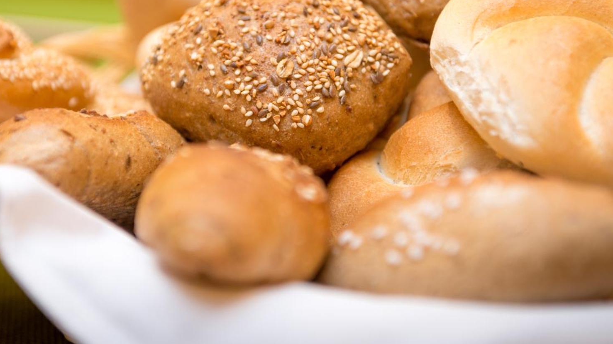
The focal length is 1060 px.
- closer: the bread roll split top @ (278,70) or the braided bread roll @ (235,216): The braided bread roll.
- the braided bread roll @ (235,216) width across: 6.0 cm.
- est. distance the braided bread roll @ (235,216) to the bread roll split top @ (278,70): 11.5 cm.
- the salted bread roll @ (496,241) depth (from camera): 32.8 cm.
